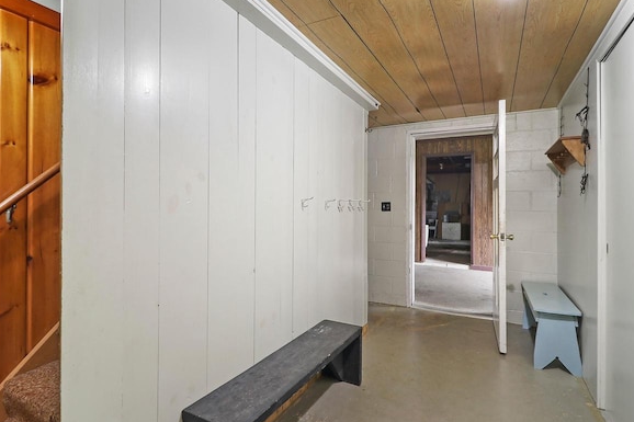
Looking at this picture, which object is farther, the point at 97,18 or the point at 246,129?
the point at 246,129

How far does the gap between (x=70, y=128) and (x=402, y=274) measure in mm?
3713

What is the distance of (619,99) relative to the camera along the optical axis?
1.79 metres

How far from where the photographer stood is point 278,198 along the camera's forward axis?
1991 millimetres

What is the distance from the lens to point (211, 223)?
4.93 ft

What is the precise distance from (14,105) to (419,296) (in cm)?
448

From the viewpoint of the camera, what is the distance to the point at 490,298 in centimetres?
451

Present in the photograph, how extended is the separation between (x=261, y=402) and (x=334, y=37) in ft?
6.59

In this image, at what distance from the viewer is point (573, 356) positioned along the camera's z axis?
2497 mm

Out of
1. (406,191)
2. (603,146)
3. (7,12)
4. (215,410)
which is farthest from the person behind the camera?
(406,191)

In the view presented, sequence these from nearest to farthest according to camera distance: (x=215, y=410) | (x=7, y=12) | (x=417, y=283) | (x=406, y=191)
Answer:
(x=215, y=410) < (x=7, y=12) < (x=406, y=191) < (x=417, y=283)

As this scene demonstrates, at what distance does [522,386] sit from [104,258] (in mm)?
2671

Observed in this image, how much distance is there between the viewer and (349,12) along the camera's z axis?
177 centimetres

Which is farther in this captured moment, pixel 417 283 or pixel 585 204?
pixel 417 283

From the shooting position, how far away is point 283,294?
2.05 m

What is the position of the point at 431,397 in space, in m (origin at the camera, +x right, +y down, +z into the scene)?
(0.75, 1.21, 2.18)

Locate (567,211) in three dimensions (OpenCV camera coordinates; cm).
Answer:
(221, 0, 295)

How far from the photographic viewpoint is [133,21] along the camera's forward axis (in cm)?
118

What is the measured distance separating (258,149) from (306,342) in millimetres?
1218

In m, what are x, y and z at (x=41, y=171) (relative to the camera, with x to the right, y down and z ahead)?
(-1.49, -0.21, 1.80)

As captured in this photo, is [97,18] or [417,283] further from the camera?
[417,283]

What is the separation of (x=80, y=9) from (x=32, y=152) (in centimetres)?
113

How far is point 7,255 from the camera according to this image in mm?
1688
